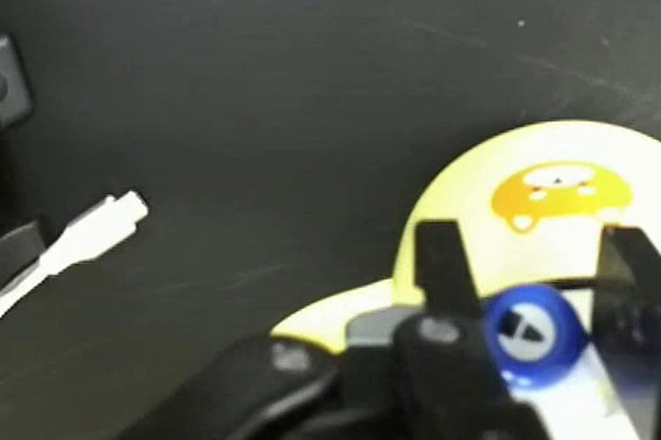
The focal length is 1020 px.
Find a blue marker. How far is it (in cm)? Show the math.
Location: (535, 333)
Edges: (514, 288), (557, 383)
Size in the image = √((557 - 514)² + (383 - 288)²) = 104 px
True size ≈ 1.7 cm
Depth = focal length · true size / size in the image = 1020 · 1.7 / 104 = 16.7 cm
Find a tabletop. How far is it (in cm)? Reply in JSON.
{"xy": [291, 21], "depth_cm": 25.4}
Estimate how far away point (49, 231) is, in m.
0.28
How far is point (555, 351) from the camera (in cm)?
16.5
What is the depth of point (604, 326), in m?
0.17
